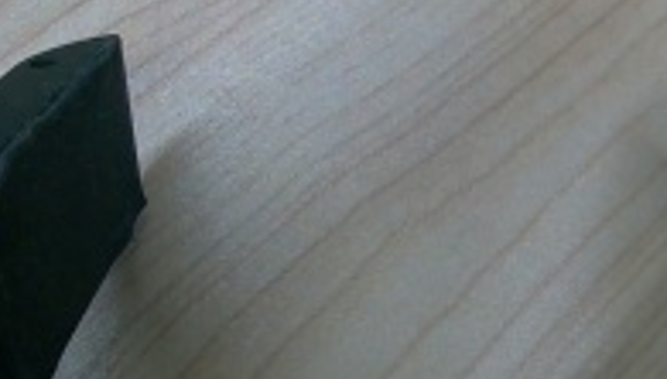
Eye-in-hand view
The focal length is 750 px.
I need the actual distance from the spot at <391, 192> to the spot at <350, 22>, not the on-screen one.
The direct distance between the spot at <391, 192> and the spot at <350, 22> works out to 2.9 cm.
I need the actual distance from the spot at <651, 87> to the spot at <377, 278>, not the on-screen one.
The direct distance between the spot at <651, 87> and the spot at <377, 278> works out to 5.1 cm.
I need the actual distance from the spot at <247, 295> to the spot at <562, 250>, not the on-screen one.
The direct distance between the spot at <247, 295> and the spot at <562, 250> works out to 4.4 cm.
